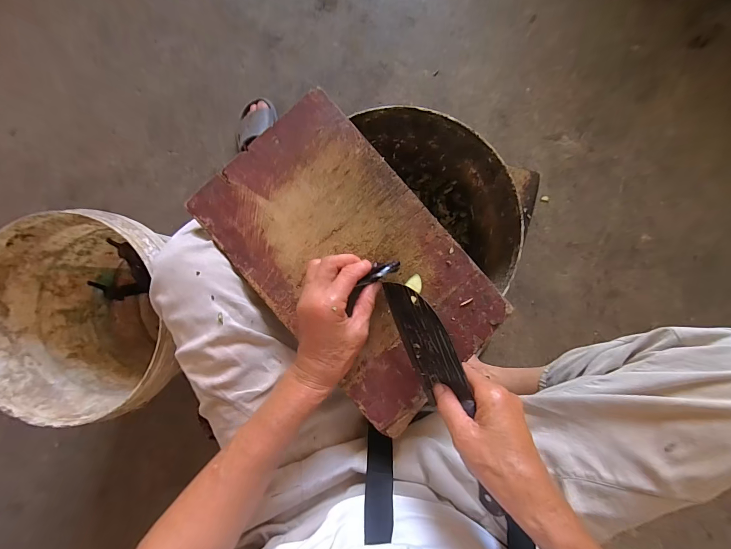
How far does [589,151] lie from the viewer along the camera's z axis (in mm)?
707

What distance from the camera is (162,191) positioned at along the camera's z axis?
771 millimetres

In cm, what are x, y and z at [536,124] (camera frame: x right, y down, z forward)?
(37.3, -32.7, 71.4)

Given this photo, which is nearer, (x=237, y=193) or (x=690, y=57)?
(x=237, y=193)

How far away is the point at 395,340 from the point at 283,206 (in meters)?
0.20

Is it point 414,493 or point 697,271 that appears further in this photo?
point 697,271

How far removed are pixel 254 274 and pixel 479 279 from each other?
263mm

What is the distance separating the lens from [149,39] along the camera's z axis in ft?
2.55

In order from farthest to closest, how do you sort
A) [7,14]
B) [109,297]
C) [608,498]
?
1. [7,14]
2. [109,297]
3. [608,498]

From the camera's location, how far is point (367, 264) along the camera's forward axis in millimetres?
343

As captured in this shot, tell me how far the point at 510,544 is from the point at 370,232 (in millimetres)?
351

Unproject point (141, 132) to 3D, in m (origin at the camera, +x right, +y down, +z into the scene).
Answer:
(-0.517, -0.328, 0.753)

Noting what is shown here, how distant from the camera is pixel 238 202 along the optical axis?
1.279 feet

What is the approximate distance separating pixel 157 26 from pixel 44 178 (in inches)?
17.23

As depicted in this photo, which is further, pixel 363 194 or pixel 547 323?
pixel 547 323

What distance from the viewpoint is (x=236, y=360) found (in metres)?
0.37

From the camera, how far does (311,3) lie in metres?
0.74

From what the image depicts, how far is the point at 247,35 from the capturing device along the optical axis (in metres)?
0.76

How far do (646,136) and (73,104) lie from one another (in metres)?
1.33

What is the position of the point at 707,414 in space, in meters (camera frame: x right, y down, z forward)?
(0.315, 0.129, 0.300)

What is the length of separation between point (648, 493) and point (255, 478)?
0.38 metres

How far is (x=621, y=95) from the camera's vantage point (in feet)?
2.28

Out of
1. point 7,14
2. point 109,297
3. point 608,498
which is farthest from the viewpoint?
point 7,14
